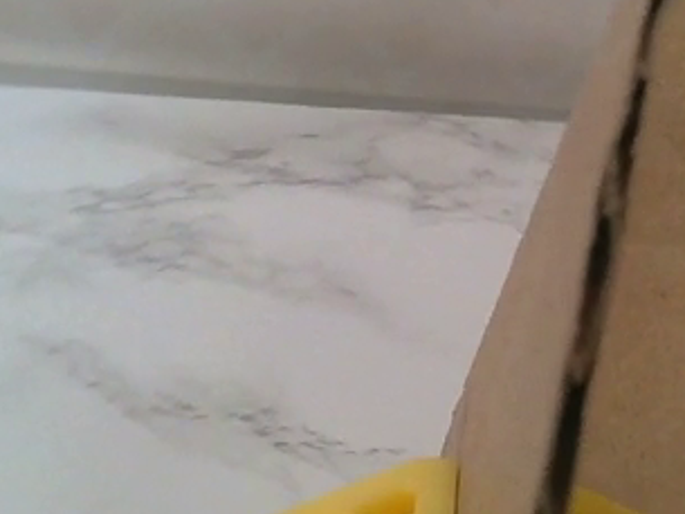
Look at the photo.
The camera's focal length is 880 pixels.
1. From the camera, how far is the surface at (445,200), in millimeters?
about 328 mm
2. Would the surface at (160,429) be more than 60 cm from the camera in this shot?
no
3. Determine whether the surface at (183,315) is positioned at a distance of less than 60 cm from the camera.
yes
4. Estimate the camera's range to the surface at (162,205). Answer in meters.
about 0.299 m
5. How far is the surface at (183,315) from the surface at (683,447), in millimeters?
about 159 mm
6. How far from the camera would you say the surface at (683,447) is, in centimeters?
about 15.7 cm
